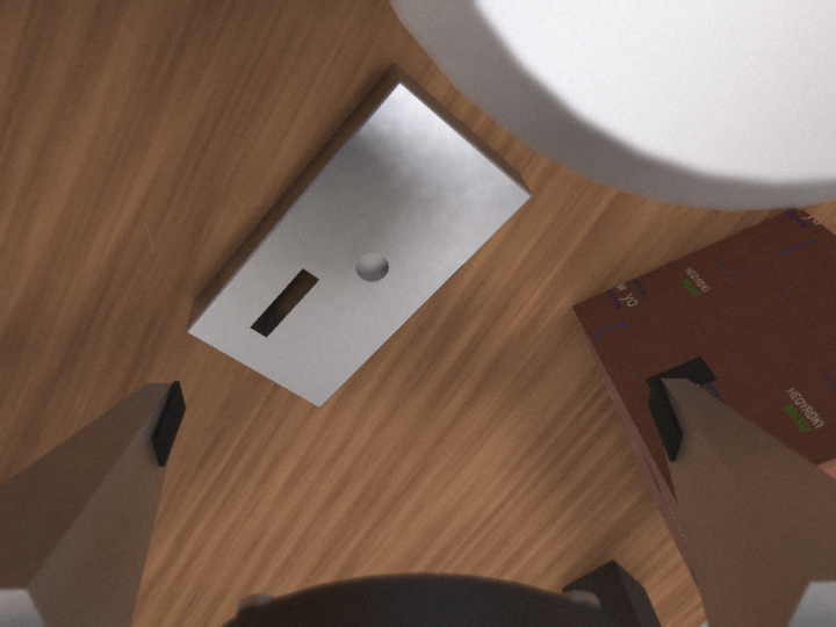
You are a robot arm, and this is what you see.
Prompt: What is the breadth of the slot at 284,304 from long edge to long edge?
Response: approximately 5 millimetres

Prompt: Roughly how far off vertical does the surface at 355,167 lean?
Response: approximately 90°

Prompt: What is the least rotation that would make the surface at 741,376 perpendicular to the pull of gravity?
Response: approximately 90°

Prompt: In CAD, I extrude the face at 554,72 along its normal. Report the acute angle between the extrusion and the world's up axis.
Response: approximately 0°

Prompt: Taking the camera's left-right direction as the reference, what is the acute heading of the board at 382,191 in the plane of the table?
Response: approximately 48°

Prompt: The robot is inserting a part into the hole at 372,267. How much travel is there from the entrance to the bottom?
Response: approximately 3 millimetres

